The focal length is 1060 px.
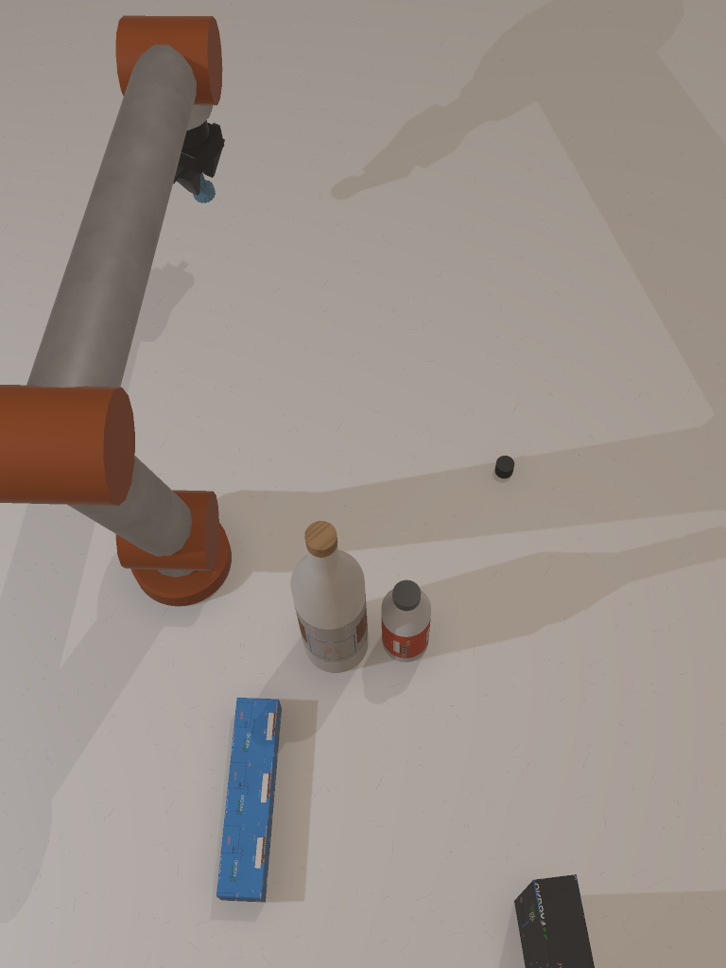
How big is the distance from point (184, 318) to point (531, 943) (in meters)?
0.908

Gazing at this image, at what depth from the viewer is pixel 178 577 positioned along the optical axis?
1254mm

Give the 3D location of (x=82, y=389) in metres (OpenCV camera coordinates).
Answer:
(-0.212, -0.071, 0.801)

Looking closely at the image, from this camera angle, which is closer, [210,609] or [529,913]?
[529,913]

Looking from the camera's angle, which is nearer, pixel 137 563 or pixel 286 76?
pixel 137 563

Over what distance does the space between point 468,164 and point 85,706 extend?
0.950 m

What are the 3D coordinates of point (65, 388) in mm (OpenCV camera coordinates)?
(-227, -73, 809)

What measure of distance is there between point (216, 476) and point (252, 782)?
0.400m

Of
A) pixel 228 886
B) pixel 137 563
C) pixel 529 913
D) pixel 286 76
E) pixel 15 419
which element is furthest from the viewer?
pixel 286 76

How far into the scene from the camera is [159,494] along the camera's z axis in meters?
1.016

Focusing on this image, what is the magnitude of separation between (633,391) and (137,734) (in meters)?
0.761

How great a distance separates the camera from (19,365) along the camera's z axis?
4.730ft

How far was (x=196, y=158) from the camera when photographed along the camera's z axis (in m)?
1.264

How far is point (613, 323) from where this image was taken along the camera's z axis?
1448mm

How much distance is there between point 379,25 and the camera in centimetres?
173.2

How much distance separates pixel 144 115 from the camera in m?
1.048

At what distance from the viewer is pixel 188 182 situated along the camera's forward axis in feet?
4.268
